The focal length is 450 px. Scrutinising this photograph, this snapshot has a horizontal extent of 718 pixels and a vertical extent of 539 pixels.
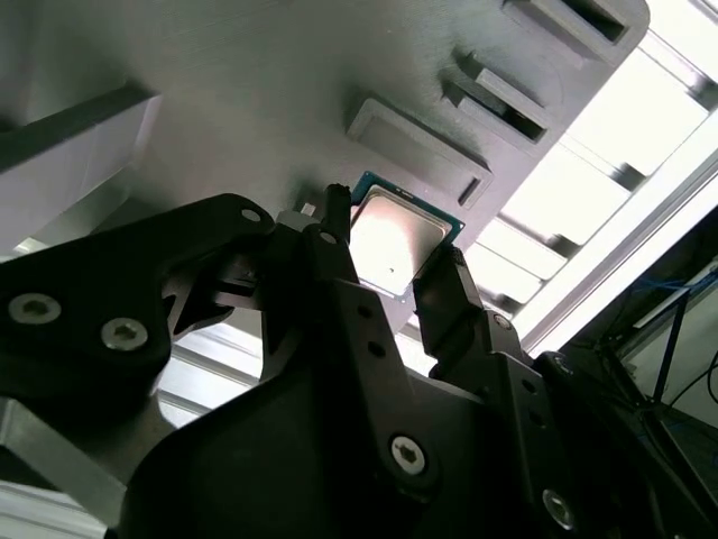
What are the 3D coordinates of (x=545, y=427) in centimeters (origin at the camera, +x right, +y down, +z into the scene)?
(3.5, 3.0, 8.2)

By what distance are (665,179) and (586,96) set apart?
5.9cm

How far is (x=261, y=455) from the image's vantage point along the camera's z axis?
61mm

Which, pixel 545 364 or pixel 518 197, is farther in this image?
pixel 518 197

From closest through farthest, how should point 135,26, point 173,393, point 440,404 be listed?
1. point 440,404
2. point 135,26
3. point 173,393

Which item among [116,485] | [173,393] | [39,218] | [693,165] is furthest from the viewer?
[173,393]

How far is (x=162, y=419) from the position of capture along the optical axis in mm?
68

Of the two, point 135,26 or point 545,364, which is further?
point 135,26

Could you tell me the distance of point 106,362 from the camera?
0.062 metres

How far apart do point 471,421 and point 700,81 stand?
0.567 feet

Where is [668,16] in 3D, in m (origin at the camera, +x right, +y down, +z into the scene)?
(0.111, -0.090, 0.158)

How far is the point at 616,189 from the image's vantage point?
0.634 feet

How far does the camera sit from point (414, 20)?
0.504ft

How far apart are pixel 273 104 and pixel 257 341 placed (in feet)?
0.425

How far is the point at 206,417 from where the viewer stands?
64 mm

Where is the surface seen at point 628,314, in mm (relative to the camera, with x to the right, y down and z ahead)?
(749, 132, 1217)

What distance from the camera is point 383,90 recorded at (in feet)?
0.544

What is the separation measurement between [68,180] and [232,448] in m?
0.115

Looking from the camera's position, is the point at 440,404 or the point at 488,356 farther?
the point at 488,356

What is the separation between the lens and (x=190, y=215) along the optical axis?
10.0 cm

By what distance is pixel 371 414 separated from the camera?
6.6 cm

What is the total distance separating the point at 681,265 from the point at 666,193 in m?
1.194

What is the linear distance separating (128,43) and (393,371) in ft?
0.512
